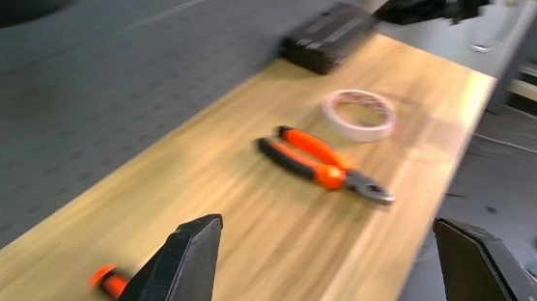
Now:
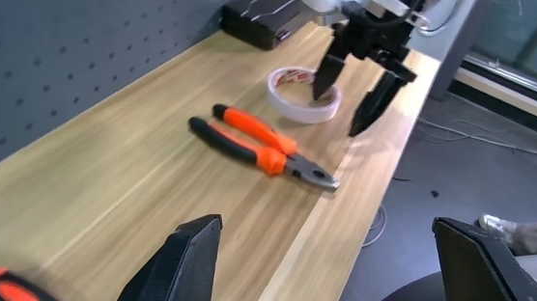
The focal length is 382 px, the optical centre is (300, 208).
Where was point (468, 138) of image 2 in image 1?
[529, 152]
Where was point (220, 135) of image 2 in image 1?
[282, 154]
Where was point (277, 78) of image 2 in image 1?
[335, 100]
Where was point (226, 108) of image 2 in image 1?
[288, 129]
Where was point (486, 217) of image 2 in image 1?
out of view
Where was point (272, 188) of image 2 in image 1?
[331, 202]
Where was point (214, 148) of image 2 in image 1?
[278, 165]
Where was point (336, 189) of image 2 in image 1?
[391, 203]
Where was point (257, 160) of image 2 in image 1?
[316, 176]
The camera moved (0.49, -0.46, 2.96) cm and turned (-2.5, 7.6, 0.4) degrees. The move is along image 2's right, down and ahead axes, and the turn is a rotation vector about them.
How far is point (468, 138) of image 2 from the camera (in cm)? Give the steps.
In image 1: (529, 152)
Lens distortion: small
Without the rotation = (529, 152) rotated by (2.5, -7.6, -0.4) degrees = (466, 138)
Shift in x = 466 - 468 = -2 px, too small to triangulate
Depth by eye: about 157.1 cm
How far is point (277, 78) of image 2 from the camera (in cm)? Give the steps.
In image 1: (335, 100)
Lens distortion: small
Without the rotation = (335, 100) rotated by (2.5, -7.6, -0.4) degrees = (284, 82)
Shift in x = 284 - 277 = 7 px, too small to triangulate
Depth by eye: about 45.4 cm
